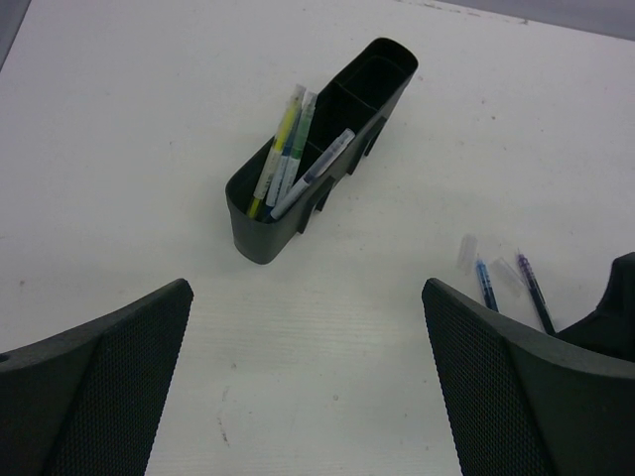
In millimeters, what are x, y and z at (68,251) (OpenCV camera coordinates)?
(-227, 9, 341)

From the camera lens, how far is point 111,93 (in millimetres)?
407

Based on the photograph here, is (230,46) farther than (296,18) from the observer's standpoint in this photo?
No

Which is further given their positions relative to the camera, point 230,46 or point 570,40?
point 570,40

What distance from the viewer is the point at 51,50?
412mm

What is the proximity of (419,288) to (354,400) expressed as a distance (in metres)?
0.127

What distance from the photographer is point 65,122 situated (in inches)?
15.16

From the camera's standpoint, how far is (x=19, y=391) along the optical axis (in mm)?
66

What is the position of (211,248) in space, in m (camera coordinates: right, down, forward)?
(-0.106, 0.007, 0.367)

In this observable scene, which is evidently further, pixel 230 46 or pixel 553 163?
pixel 553 163

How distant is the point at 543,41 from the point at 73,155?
0.655 metres

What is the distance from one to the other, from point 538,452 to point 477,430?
2.6 centimetres

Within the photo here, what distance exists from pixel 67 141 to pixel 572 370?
1.465 ft

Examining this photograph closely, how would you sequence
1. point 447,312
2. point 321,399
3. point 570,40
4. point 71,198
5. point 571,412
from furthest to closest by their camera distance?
point 570,40 > point 71,198 > point 321,399 > point 447,312 > point 571,412

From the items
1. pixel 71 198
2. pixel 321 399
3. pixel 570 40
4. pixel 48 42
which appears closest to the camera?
pixel 321 399

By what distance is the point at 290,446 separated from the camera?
1.042 ft

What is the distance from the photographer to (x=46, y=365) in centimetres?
7.3

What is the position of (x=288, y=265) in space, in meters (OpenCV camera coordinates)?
(-0.034, 0.023, 0.375)

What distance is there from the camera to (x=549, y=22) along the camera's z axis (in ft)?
2.020

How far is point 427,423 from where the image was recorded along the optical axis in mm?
345

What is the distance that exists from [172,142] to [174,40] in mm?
143

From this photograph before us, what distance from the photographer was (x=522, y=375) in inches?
3.19

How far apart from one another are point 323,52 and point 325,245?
0.263 m
